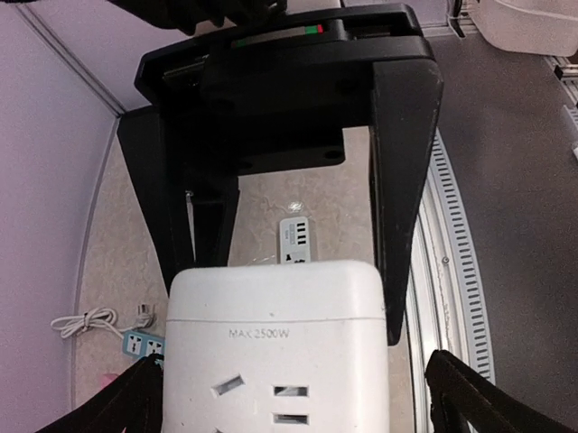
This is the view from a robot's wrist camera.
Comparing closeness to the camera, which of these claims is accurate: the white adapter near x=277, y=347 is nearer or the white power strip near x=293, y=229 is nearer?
The white adapter is nearer.

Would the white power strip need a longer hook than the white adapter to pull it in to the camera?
Yes.

